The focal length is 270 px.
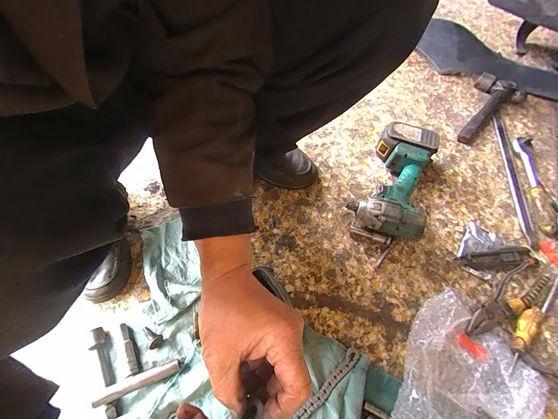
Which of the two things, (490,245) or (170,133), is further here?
(490,245)

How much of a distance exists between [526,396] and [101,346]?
2.117ft

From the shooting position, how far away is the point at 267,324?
0.651 feet

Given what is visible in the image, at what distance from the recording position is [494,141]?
2.175ft

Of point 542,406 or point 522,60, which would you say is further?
point 522,60

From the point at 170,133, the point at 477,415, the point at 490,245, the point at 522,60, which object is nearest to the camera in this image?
the point at 170,133

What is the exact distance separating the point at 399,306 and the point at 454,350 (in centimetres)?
10.0

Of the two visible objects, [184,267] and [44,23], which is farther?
[184,267]

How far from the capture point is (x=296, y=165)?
54.8 cm

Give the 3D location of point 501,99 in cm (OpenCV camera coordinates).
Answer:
(60.2, -29.8, 71.8)

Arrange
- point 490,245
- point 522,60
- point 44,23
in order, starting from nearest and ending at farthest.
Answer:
1. point 44,23
2. point 490,245
3. point 522,60

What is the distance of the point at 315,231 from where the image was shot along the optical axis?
526 millimetres

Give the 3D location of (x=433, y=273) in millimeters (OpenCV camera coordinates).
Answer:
(292, 121, 503)

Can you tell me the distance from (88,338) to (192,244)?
0.206 meters

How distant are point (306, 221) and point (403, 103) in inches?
17.88

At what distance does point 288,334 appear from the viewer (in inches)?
7.70

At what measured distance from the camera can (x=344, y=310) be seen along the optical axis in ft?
1.509

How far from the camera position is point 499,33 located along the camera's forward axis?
2.873 feet

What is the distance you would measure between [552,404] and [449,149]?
0.504 meters

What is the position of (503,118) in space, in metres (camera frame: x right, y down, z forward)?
(0.609, -0.248, 0.719)

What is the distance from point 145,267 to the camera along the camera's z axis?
0.459 meters

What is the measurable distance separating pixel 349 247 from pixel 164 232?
1.160 feet

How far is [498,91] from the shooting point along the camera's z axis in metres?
0.710
